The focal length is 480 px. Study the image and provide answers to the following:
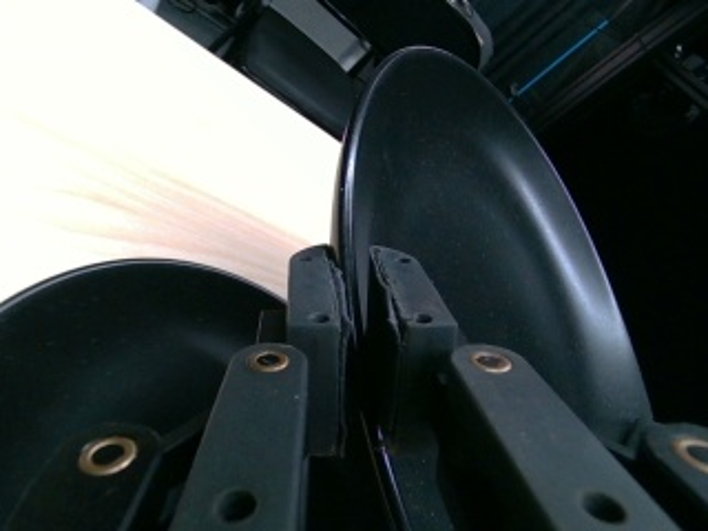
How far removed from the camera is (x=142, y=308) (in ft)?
0.607

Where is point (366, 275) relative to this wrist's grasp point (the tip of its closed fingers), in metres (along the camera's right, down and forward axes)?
(0.004, -0.005, 0.005)

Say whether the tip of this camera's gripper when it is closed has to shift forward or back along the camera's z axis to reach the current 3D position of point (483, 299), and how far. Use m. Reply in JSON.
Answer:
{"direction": "forward", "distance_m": 0.097}

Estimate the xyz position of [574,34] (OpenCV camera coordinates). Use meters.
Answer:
(0.829, -0.878, 1.894)

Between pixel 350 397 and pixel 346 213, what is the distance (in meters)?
0.044

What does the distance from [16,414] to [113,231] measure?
0.366ft

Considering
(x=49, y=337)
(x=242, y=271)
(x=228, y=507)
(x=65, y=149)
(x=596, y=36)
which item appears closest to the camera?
(x=228, y=507)

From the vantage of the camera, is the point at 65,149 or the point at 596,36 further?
the point at 596,36

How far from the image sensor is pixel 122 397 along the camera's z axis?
17.4 cm

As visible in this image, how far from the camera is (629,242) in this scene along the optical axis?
1455 millimetres

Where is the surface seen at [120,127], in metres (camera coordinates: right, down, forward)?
(-0.139, -0.082, 0.273)

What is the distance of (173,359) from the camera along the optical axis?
19.5 cm

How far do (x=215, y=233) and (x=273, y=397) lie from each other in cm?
23.7

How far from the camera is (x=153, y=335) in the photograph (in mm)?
189

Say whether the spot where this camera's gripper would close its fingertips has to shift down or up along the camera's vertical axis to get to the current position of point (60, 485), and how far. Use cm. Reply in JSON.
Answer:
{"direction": "down", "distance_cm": 1.7}

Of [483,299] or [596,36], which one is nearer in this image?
[483,299]

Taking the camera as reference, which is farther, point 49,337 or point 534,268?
point 534,268

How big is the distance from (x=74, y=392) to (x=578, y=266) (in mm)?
227

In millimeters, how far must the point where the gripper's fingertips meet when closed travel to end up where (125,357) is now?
112

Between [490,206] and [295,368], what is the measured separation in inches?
7.09

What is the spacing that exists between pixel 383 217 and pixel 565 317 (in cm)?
11.6

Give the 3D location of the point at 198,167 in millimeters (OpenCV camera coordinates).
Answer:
(-103, -65, 307)

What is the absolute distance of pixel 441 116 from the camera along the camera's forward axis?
0.694 ft

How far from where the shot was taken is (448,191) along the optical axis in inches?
8.33

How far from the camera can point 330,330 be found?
0.260ft

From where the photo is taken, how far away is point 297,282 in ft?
0.305

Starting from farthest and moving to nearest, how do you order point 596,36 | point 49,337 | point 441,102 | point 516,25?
point 516,25 → point 596,36 → point 441,102 → point 49,337
